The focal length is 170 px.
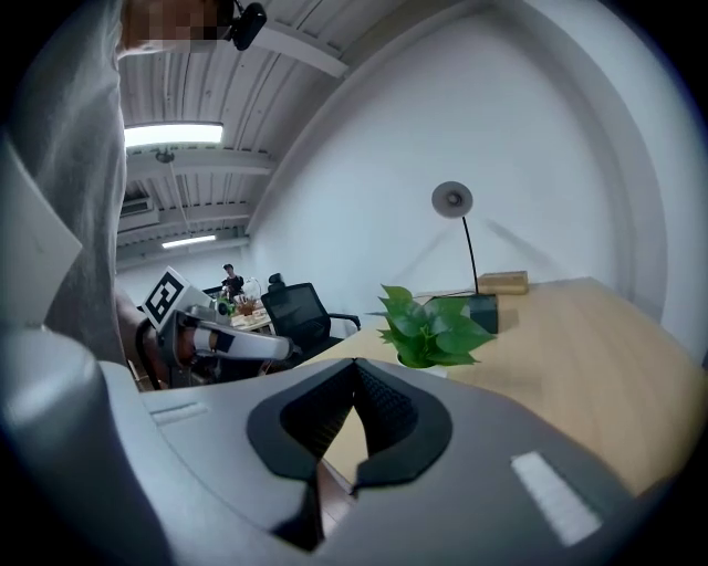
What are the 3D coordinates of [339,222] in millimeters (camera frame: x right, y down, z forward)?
(-142, -502, 1424)

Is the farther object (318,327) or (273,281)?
(273,281)

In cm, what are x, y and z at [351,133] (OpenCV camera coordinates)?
(-3.1, -117.6, 108.6)

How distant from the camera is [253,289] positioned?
140.4 cm

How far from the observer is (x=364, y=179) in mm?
1134

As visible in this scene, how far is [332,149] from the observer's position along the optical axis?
4.140 feet

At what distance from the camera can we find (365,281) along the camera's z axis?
4.479 feet

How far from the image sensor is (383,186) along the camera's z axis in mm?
1048

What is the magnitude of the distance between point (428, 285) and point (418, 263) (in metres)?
0.15

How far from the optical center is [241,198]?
9.148 ft

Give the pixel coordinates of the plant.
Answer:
(433, 328)

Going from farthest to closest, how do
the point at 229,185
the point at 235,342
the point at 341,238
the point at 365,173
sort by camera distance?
the point at 229,185
the point at 341,238
the point at 365,173
the point at 235,342

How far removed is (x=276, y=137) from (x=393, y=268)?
7.220ft

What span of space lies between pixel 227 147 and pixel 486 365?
2.94 meters

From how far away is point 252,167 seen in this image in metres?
1.74

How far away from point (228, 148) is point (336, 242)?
1995mm

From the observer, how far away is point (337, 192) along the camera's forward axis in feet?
4.41

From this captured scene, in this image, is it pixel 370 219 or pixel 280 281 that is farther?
pixel 280 281
